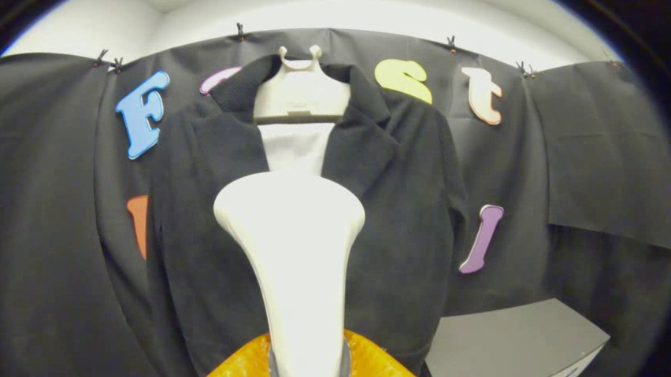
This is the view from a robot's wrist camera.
Which is nearest the camera out of the black jacket at pixel 401,242 and the white garment steamer at pixel 294,257? Reply in plain English.
Answer:
Looking at the black jacket at pixel 401,242 and the white garment steamer at pixel 294,257, what sits nearer the lens is the white garment steamer.
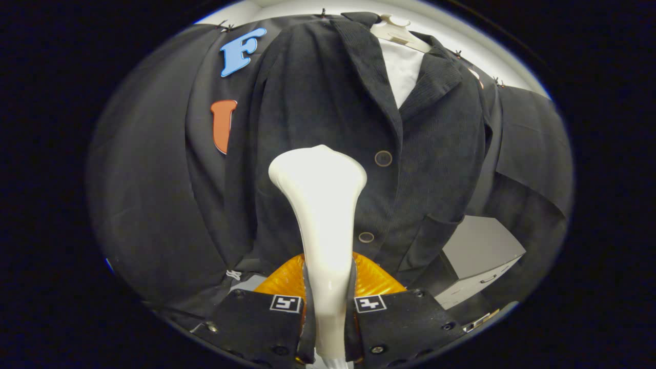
Which is nearest the camera out of the white garment steamer at pixel 322,215 and the spot at pixel 426,84? Reply in plain English.
Answer:
Looking at the white garment steamer at pixel 322,215 and the spot at pixel 426,84, what sits nearer the lens is the white garment steamer at pixel 322,215.
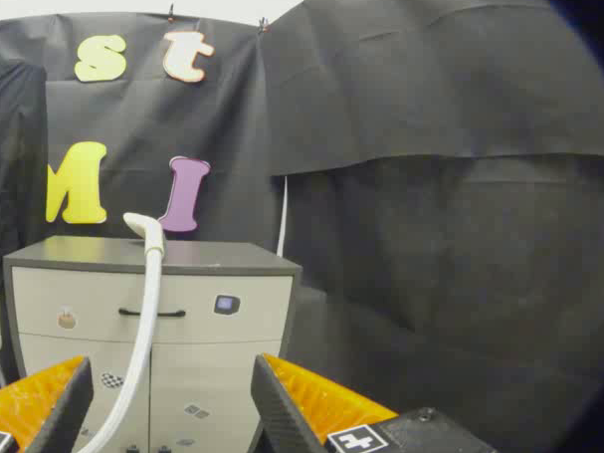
Which is nearest the camera out of the black cloth wall at pixel 428,223 and the grey cabinet at pixel 155,374? Reply in plain English.
Answer:
Looking at the black cloth wall at pixel 428,223 and the grey cabinet at pixel 155,374, what sits nearer the lens is the grey cabinet.
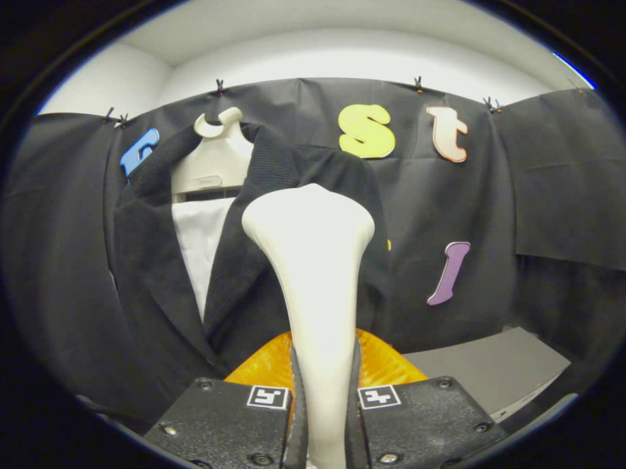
Which is nearest the camera out of the hanging jacket at pixel 159,279 and the spot at pixel 484,223? Reply in plain English.
Answer:
Looking at the hanging jacket at pixel 159,279 and the spot at pixel 484,223, what sits nearer the lens is the hanging jacket at pixel 159,279.
